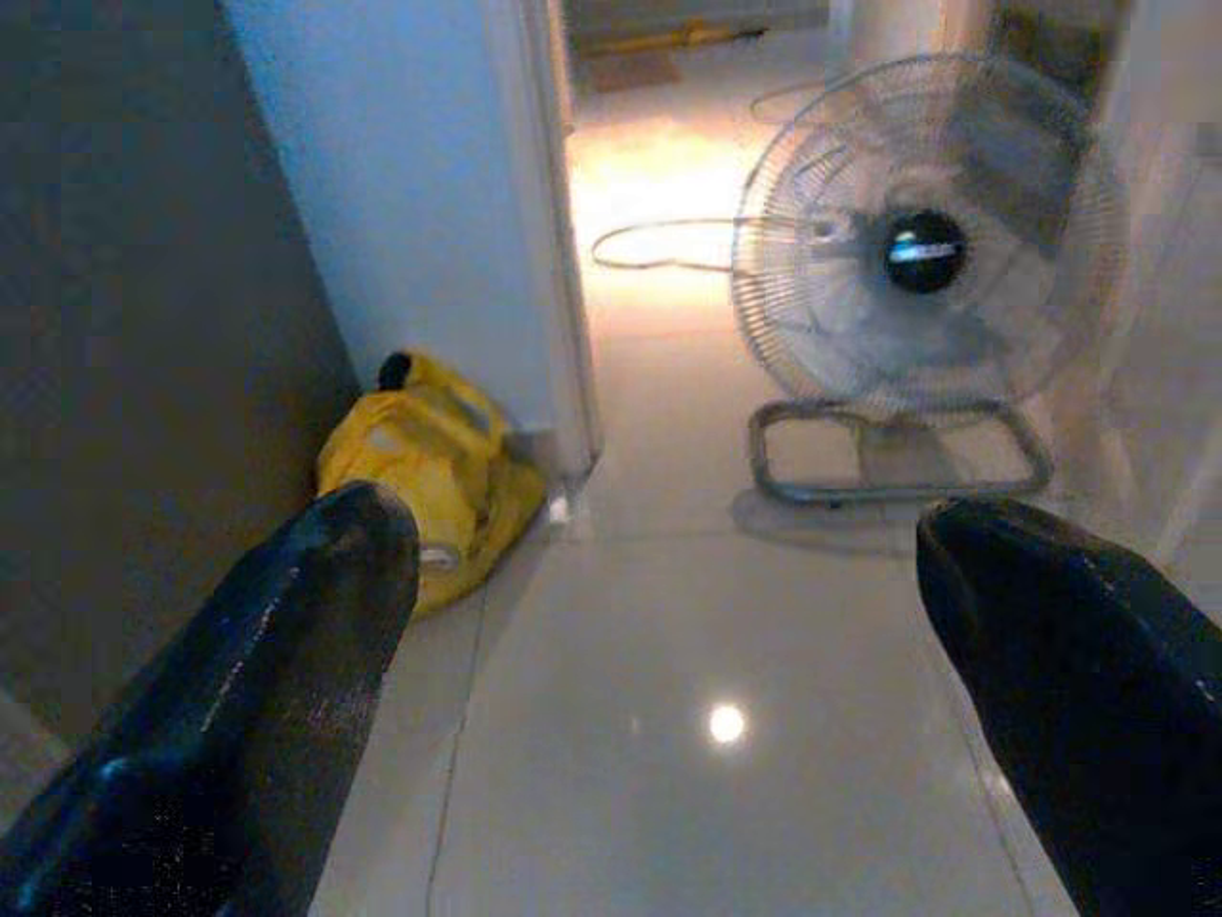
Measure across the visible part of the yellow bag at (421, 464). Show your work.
Physical size ≈ 26.9 cm
Endpoints: (365, 394), (497, 560)
Size in pixels = √((497 - 365)² + (560 - 394)²) = 212 px
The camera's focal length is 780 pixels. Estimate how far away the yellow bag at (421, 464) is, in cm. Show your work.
Distance = focal length × physical size / size in pixels = 780 × 26.9 / 212 = 99.0 cm
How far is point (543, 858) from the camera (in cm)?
78.6
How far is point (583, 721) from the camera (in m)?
0.885
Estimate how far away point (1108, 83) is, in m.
1.029
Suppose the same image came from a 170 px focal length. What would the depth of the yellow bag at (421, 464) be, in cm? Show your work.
Distance = focal length × physical size / size in pixels = 170 × 26.9 / 212 = 21.6 cm
